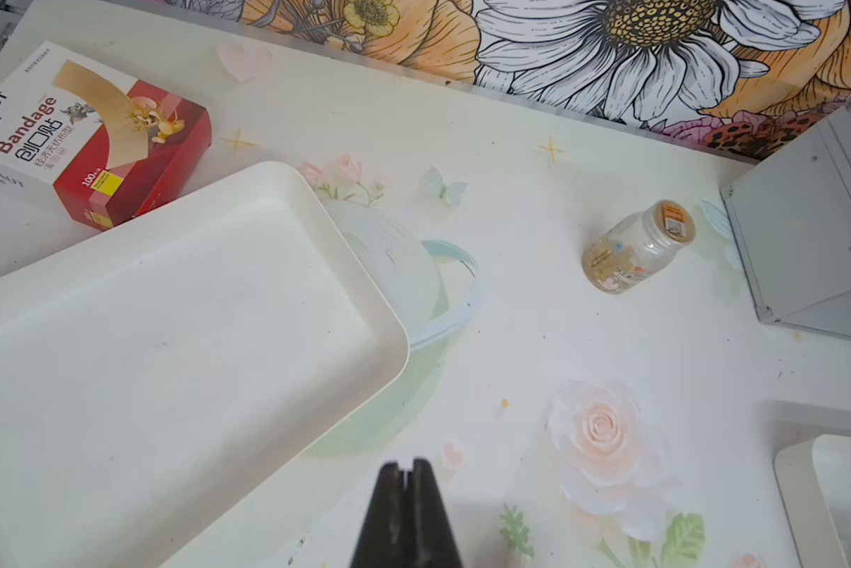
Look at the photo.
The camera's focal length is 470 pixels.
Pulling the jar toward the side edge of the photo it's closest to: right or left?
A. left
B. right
B.
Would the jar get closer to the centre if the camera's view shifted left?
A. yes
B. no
B.
